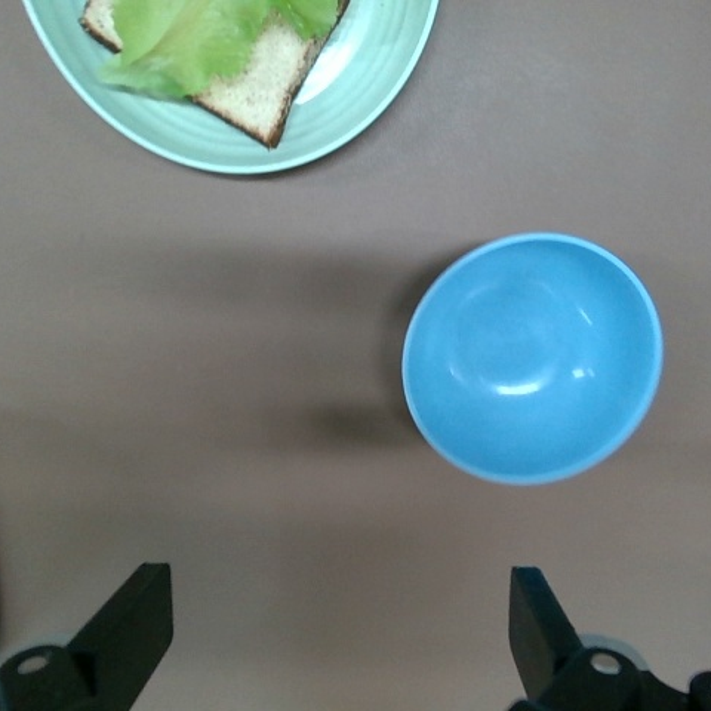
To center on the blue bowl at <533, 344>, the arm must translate right.
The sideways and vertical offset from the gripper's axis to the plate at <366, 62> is 0.4 centimeters right and 20.3 centimeters up.
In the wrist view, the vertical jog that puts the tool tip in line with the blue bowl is 5.7 centimeters up.
